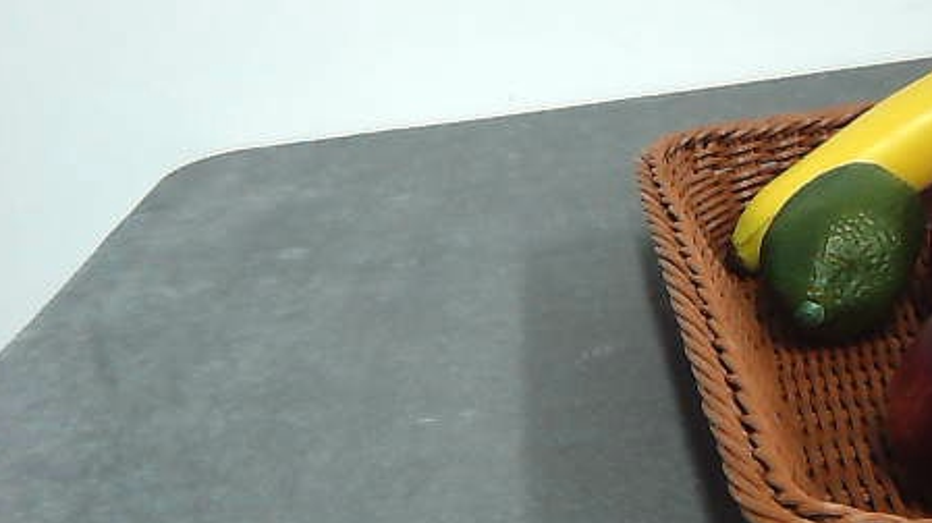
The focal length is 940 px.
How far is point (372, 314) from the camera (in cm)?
46.3
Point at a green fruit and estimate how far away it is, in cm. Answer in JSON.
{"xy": [843, 245], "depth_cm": 33.5}
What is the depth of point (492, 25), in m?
0.67
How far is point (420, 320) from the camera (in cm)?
45.2
